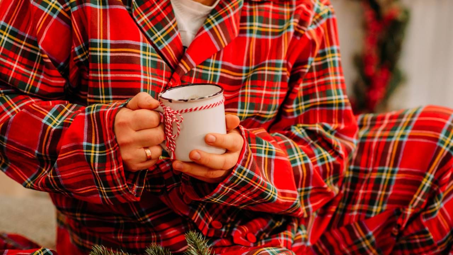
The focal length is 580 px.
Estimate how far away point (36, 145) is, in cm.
77.9
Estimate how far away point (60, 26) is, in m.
0.82
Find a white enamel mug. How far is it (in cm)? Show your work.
Position in the image: (194, 117)
Edges: (190, 160), (197, 83)
Size in pixels = √((197 − 190)² + (160 − 83)²) = 77 px
Physical size ≈ 9.0 cm
Distance from the camera = focal length × physical size ÷ size in pixels = 580 × 9.0 ÷ 77 = 67.8 cm
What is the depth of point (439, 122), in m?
0.91
